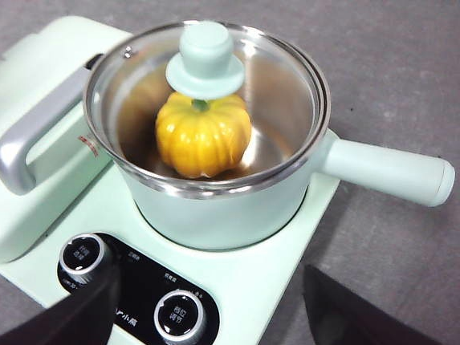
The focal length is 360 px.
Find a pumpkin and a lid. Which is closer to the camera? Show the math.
Pumpkin: pixel (203, 140), depth ≈ 27.8 cm
Lid: pixel (205, 56), depth ≈ 20.6 cm
Comparison: 20.6 < 27.8
Closer to the camera: lid
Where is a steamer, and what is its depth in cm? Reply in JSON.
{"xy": [211, 212], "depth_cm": 22.5}
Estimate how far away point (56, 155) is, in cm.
28.7
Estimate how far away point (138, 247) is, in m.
0.28
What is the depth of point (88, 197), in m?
0.31
